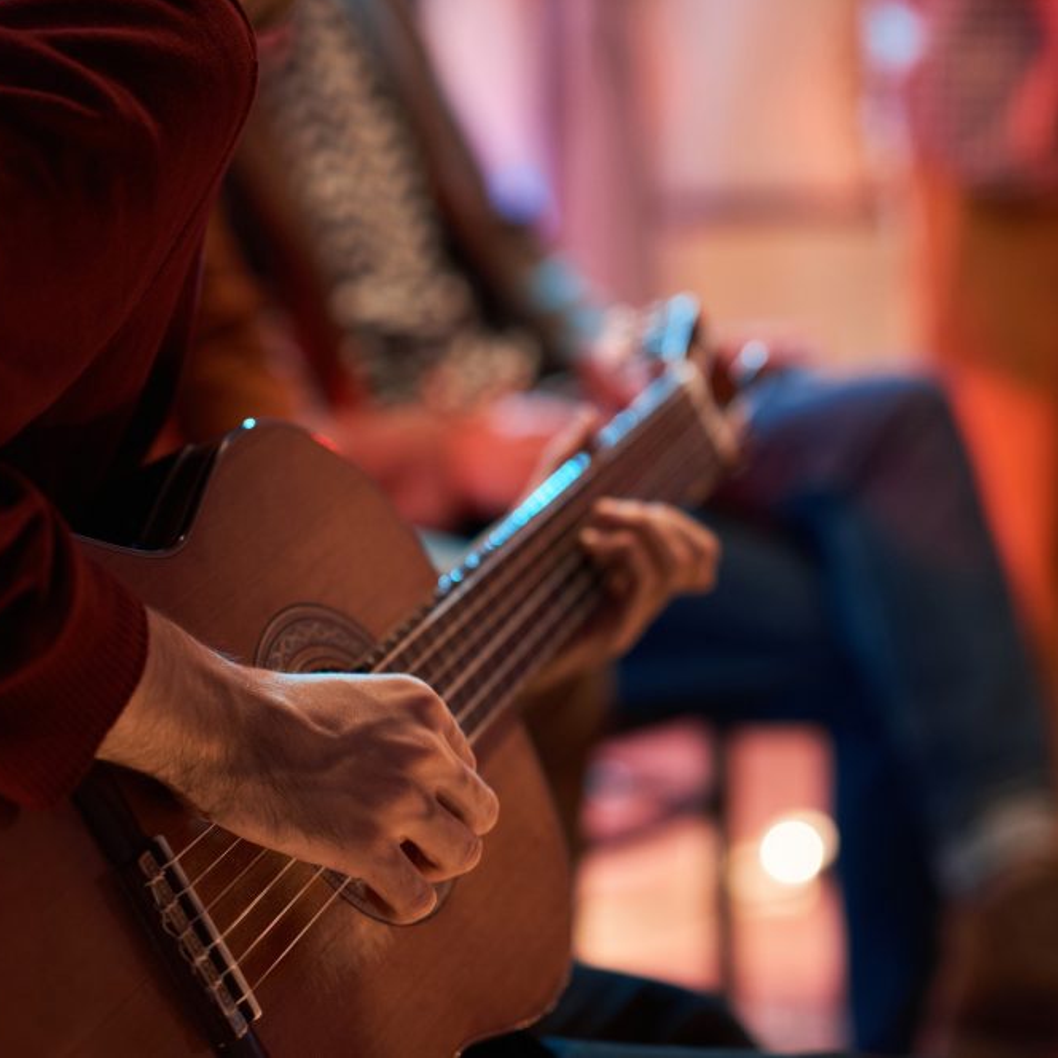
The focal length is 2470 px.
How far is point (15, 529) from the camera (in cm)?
100.1
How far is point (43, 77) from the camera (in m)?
1.022
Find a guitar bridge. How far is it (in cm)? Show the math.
Pixel: (198, 937)
Endpoints: (148, 845), (247, 1031)
Apparent size = sqrt((247 - 148)**2 + (1031 - 845)**2) = 211 px
True size ~ 9.0 cm
Distance = focal length * true size / apparent size = 2470 * 9.0 / 211 = 105.4 cm
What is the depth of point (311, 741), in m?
1.078
